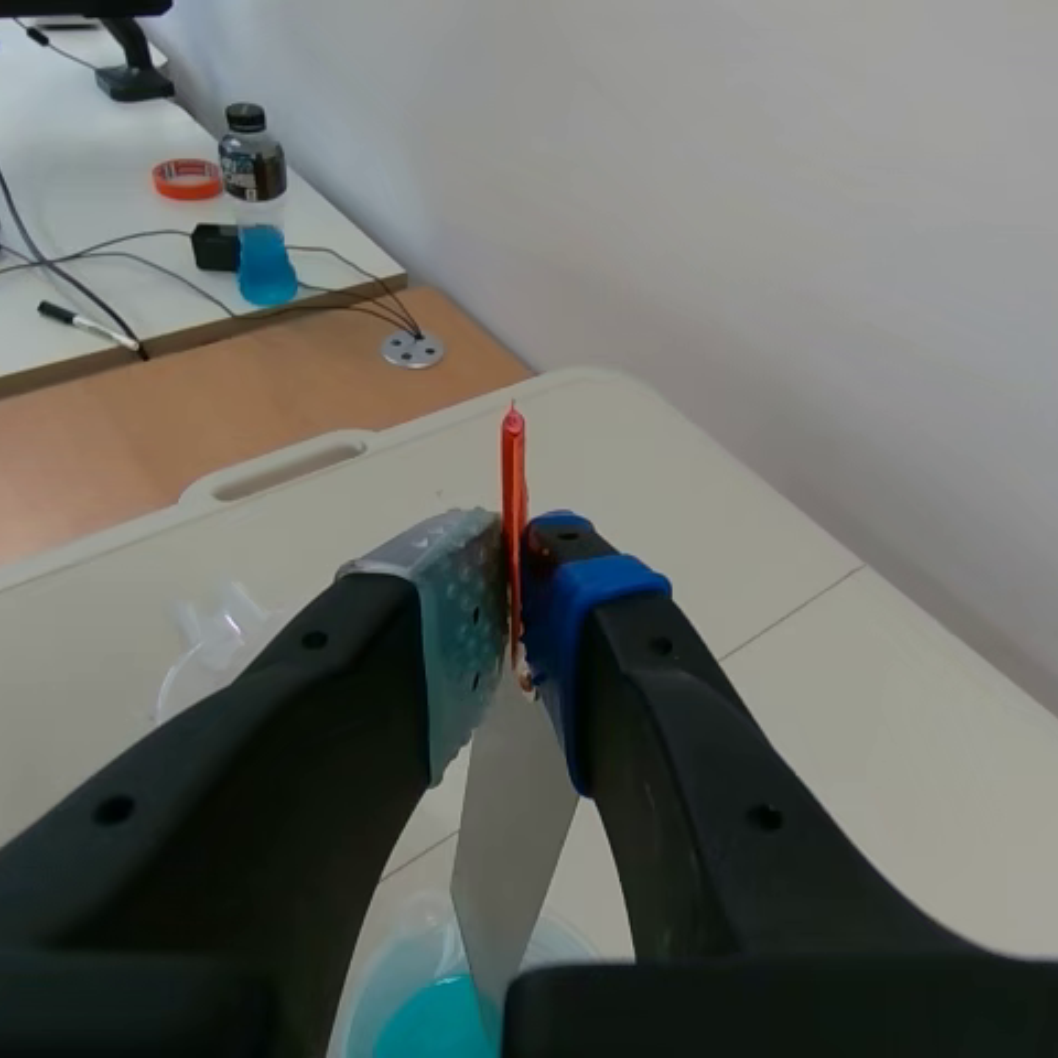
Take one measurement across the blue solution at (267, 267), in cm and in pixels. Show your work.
Real span ≈ 9.2 cm
Opposite edges: (267, 225), (267, 305)
Span in the image = 305 − 225 = 80 px
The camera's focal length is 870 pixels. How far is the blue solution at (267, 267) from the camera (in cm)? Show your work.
Depth = focal length × real span / span in the image = 870 × 9.2 / 80 = 100.0 cm
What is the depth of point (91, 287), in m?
1.007
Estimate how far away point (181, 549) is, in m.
0.502
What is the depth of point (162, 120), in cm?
134.3
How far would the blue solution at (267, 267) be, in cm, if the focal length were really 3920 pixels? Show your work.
Depth = focal length × real span / span in the image = 3920 × 9.2 / 80 = 450.8 cm
